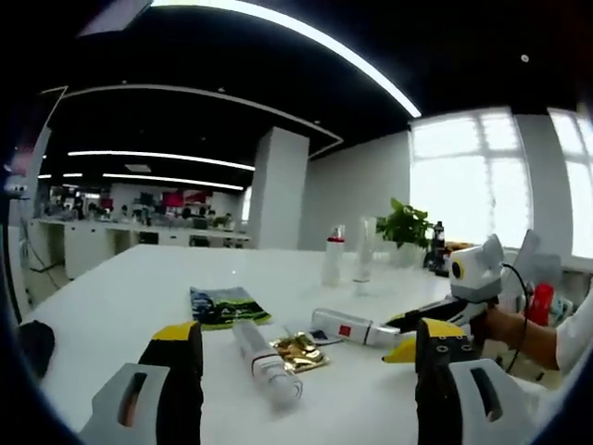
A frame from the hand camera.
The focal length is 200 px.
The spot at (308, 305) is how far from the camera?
~0.355 meters
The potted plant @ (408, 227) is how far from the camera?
~0.961 meters
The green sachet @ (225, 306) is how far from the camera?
~0.285 meters
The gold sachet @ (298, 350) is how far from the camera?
~0.194 meters
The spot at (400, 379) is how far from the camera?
~0.143 meters
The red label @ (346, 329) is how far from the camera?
~0.229 meters
